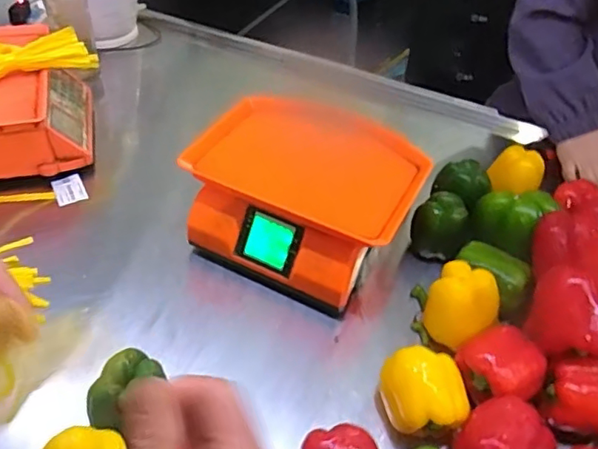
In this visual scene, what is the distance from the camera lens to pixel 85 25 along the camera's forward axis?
105.9cm

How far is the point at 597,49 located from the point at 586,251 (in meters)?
0.413

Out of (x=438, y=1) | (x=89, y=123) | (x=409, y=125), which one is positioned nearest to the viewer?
(x=89, y=123)

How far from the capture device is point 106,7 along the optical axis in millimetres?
1114

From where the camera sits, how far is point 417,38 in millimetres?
2356

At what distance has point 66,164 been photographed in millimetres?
852

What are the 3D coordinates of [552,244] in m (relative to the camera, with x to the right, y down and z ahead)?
(0.292, 0.023, 0.660)

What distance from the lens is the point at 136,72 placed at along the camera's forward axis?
1.148 meters

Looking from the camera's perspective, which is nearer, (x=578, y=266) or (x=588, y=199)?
(x=578, y=266)

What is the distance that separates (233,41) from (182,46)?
0.368 feet

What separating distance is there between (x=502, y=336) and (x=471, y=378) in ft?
0.187

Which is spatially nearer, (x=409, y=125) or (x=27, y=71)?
(x=27, y=71)

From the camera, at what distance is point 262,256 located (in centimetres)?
71.7

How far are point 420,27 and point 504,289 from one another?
5.998 feet

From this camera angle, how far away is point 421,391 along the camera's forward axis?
565 millimetres

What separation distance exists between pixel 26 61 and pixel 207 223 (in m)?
0.395

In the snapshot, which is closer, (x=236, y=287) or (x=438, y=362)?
(x=438, y=362)

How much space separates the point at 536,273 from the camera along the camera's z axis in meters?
0.652

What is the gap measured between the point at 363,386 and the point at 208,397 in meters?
0.425

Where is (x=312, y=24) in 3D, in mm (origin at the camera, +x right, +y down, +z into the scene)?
(48, -717, 2022)

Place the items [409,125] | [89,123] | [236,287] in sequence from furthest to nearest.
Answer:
1. [409,125]
2. [89,123]
3. [236,287]

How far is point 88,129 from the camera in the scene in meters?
0.912

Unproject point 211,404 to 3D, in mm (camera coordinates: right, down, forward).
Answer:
(-41, 85, 261)
